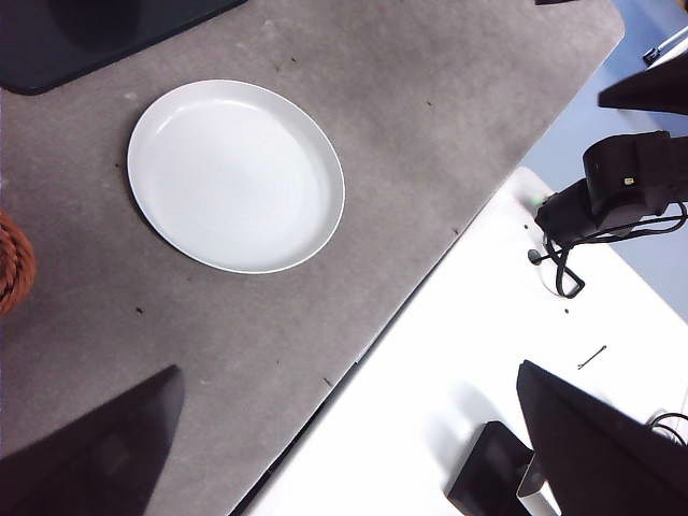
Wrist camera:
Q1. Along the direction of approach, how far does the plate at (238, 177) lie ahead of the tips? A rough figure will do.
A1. around 33 cm

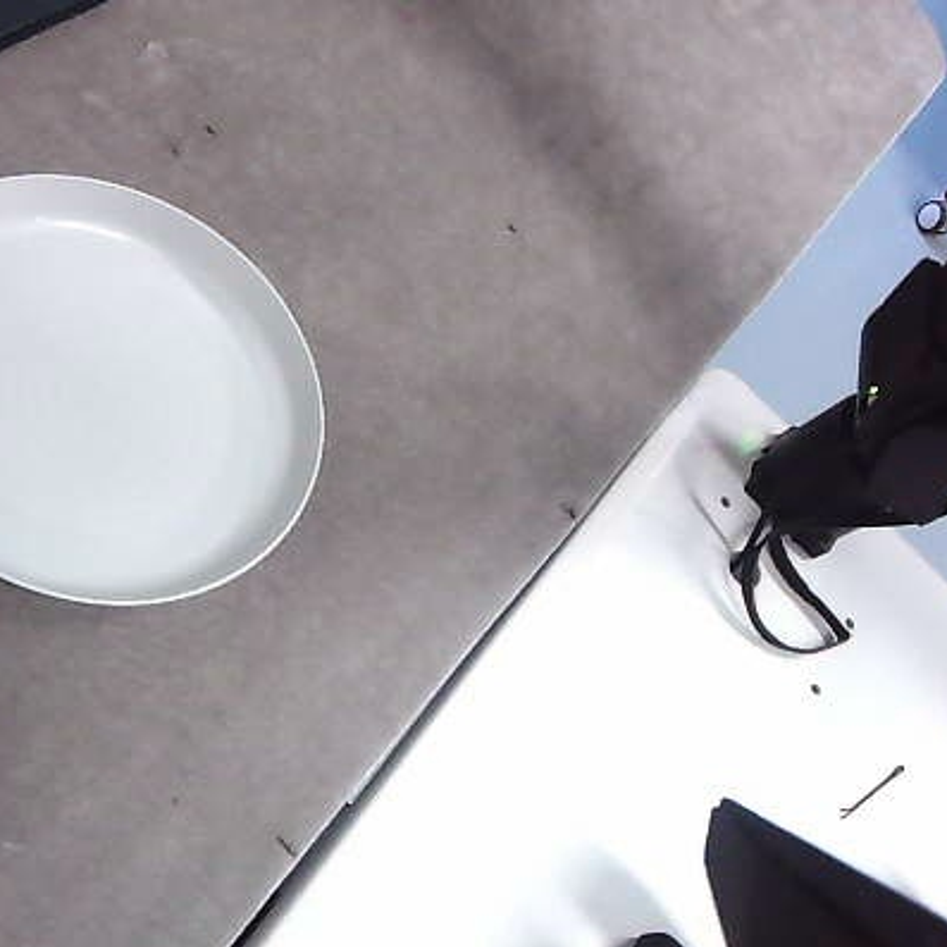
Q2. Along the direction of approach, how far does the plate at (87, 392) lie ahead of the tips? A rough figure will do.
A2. around 33 cm

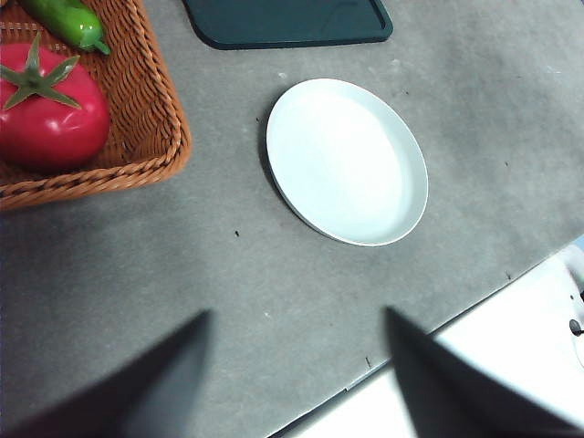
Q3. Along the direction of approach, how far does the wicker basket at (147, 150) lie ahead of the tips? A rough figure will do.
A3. around 21 cm

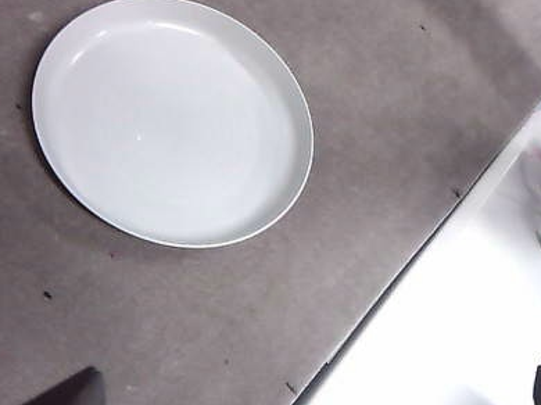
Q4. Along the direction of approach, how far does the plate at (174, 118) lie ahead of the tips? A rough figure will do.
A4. around 33 cm

